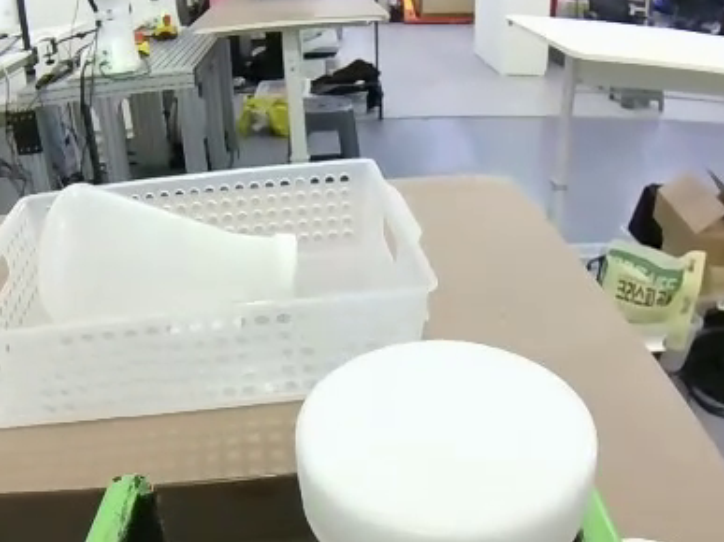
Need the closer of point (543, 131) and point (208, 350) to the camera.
point (208, 350)

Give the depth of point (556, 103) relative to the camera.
413 centimeters

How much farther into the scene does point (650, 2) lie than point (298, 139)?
336 centimeters

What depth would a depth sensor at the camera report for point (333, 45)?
439 centimeters

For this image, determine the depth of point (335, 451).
10 centimeters

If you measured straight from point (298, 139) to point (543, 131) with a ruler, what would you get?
204 centimeters

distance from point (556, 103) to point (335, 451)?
436 centimeters

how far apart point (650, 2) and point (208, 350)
622 centimeters

